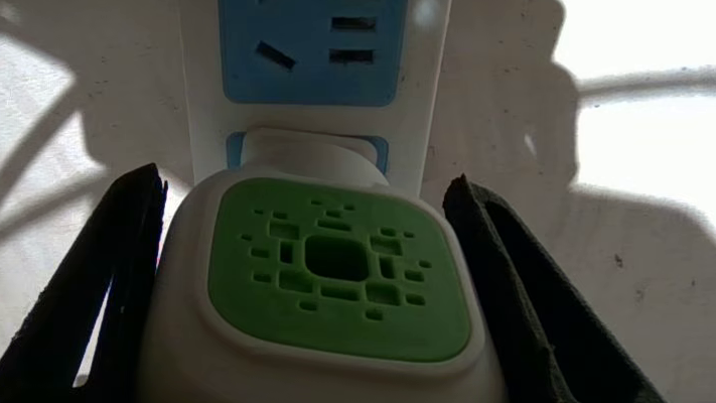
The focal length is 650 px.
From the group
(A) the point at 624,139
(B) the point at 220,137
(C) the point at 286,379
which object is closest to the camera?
(C) the point at 286,379

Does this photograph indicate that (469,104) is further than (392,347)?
Yes

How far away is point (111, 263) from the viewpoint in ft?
0.296

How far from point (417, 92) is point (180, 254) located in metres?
0.064

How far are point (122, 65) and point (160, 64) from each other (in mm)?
10

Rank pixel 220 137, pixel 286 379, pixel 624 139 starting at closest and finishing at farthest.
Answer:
pixel 286 379
pixel 220 137
pixel 624 139

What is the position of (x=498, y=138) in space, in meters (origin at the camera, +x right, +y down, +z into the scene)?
(0.037, -0.017, 0.184)

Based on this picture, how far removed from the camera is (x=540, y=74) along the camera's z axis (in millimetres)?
173

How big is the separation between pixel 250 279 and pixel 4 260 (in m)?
0.157

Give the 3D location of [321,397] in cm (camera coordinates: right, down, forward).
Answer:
(-0.4, 2.2, 7.2)

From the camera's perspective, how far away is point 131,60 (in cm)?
16.0

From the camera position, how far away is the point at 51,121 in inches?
6.67

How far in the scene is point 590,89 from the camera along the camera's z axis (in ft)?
0.579

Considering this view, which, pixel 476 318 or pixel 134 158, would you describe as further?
pixel 134 158

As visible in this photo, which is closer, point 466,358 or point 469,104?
point 466,358

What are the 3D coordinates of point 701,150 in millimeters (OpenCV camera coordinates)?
(89, -13, 188)

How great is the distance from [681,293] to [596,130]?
0.227ft

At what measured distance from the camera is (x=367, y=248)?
0.289 ft

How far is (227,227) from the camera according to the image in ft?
0.282

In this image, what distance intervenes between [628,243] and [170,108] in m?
0.139

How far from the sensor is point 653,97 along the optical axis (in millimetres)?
178

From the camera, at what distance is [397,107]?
0.426ft

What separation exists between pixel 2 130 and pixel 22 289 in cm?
6.4
